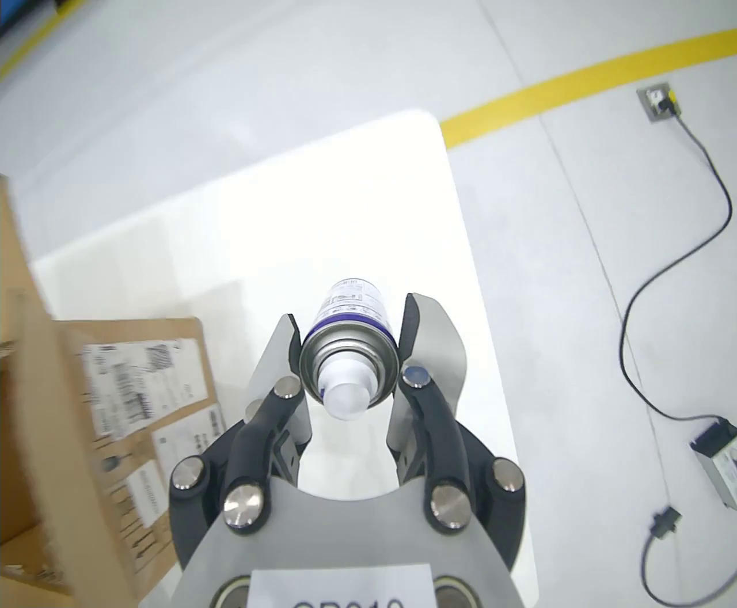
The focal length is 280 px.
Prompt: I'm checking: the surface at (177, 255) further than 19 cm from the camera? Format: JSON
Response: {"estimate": true}

